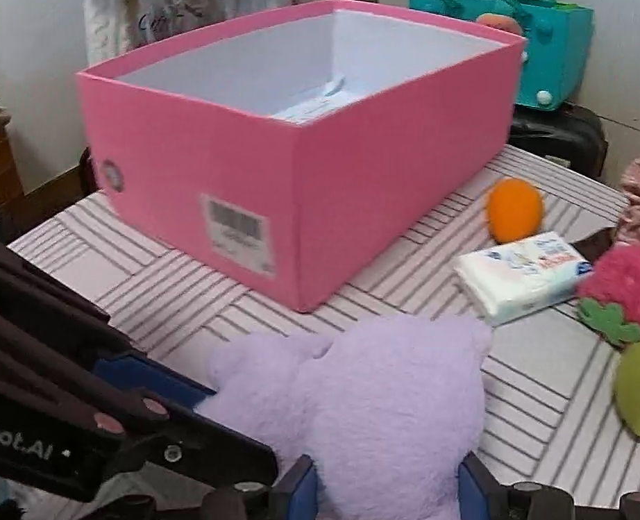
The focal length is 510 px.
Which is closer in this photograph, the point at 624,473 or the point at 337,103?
the point at 624,473

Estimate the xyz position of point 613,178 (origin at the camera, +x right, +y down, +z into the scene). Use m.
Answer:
(0.644, -0.208, 1.017)

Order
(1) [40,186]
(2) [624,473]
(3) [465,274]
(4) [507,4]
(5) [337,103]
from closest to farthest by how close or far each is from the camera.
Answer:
(2) [624,473], (3) [465,274], (5) [337,103], (4) [507,4], (1) [40,186]

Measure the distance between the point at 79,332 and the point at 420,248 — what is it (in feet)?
0.729

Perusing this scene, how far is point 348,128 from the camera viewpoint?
0.237m

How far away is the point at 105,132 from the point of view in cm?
31.5

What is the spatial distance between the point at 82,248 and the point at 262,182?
6.86 inches

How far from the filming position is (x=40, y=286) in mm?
169

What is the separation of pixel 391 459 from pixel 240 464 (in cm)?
4.2

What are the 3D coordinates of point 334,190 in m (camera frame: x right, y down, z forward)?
(0.007, -0.034, 0.249)

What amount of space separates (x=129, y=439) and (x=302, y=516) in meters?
0.043

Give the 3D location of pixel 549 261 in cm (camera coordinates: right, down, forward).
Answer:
(13.3, -0.2, 28.3)

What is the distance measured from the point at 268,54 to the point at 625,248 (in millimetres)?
344

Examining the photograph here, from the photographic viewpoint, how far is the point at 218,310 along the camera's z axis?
28.4 cm

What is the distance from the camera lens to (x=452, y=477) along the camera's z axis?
0.417ft

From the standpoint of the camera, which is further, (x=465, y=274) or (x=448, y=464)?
(x=465, y=274)

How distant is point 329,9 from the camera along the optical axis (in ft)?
1.579

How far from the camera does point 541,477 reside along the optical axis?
19.5 cm

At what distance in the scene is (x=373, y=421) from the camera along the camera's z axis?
0.133 meters

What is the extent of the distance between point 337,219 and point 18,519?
21.1 cm

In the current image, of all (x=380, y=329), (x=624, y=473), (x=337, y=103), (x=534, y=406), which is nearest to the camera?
(x=380, y=329)

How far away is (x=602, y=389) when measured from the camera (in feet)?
0.762

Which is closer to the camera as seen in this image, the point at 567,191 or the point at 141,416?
the point at 141,416
